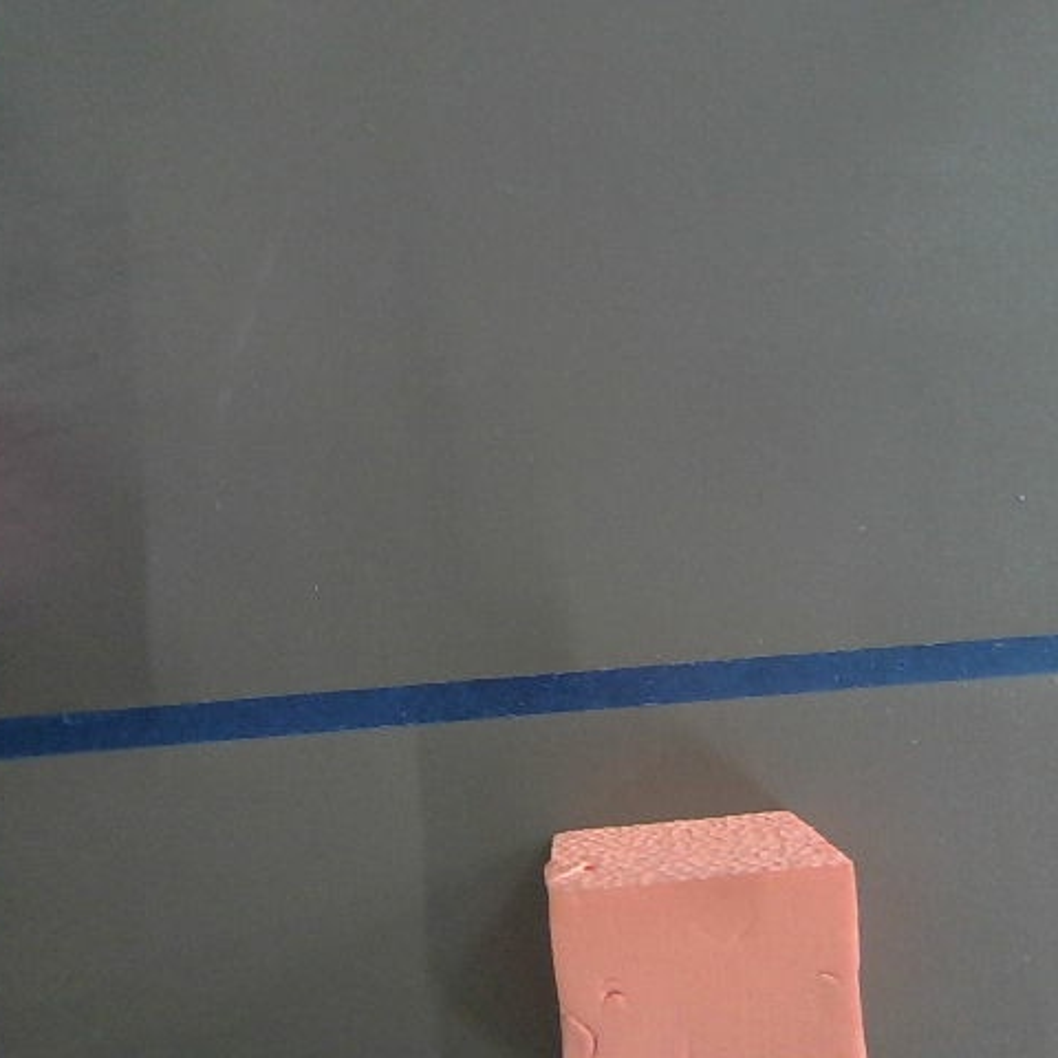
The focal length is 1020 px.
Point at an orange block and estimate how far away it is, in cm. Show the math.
Pixel: (706, 935)
Edges: (554, 949), (855, 932)
Size in pixels = sqrt((855 - 554)^2 + (949 - 932)^2) = 301 px
True size ≈ 5.7 cm
Depth = focal length * true size / size in pixels = 1020 * 5.7 / 301 = 19.3 cm
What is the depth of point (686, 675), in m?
0.26
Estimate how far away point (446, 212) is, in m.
0.27
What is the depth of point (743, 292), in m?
0.27
